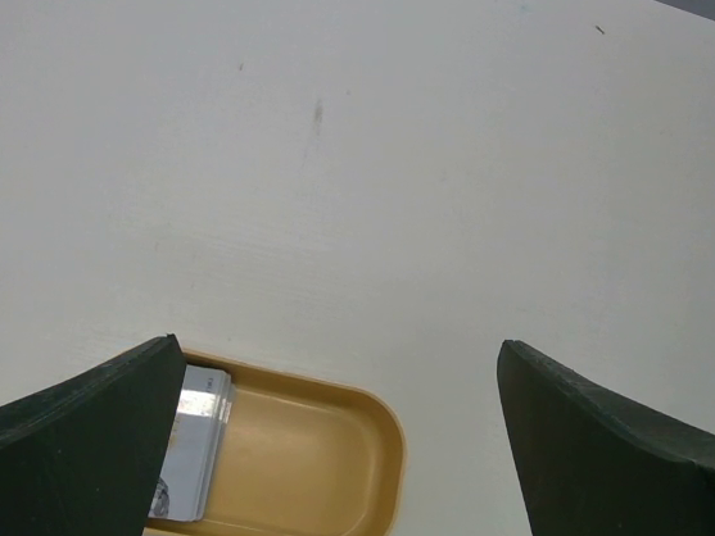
<question>The tray @ x=321, y=480 closer than 30 inches to the lens?</question>
<answer>yes</answer>
<question>Need the camera-distance difference: point x=660, y=284 minus point x=484, y=530. (Unit: inches) No need to be exact. Leave out the unit.</question>
<answer>4</answer>
<question>I want to know how far the tray @ x=321, y=480 is from the silvery cards @ x=197, y=428. (Unit: inches) No need to be exact. Leave out the unit.</question>
<answer>4</answer>
<question>Is point x=127, y=195 more in the foreground than the silvery cards @ x=197, y=428?</question>
<answer>no</answer>
<question>What's the straight distance from point x=656, y=393 over to point x=484, y=530 (inches)? No need to be exact. Leave out the unit.</question>
<answer>7</answer>
<question>Tell me the distance from the viewpoint to point x=656, y=393. (Unit: inches) No need to be exact. Leave out the unit.</question>
<answer>17</answer>
<question>Find the real distance, not the image one, between point x=660, y=284 and point x=127, y=195. (Unit: inches) No need to be exact. Leave out the unit.</question>
<answer>17</answer>
<question>Which is farther from the spot the photo was taken from, point x=333, y=1 or point x=194, y=535?</question>
<answer>point x=333, y=1</answer>
